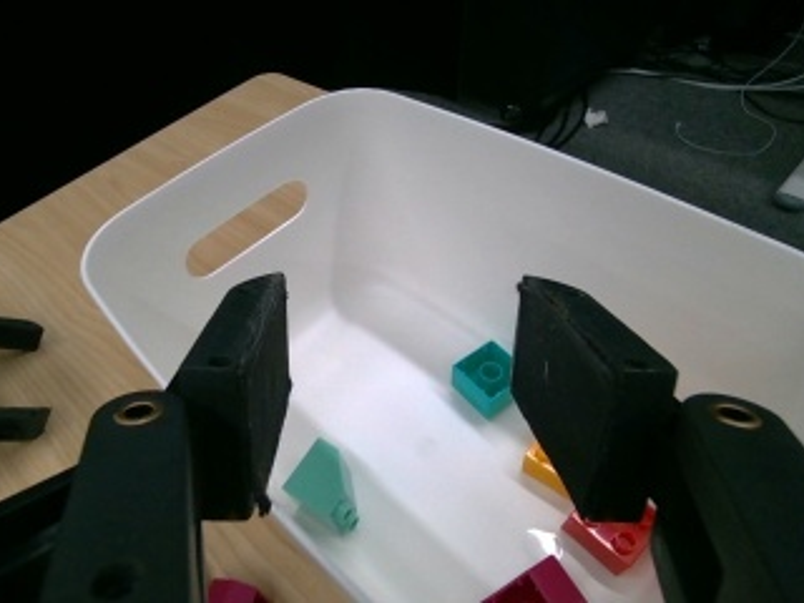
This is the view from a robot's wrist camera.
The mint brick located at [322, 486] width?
Approximately 3.9 cm

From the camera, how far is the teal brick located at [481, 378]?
Approximately 30.4 cm

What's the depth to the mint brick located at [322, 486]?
Approximately 28.7 cm

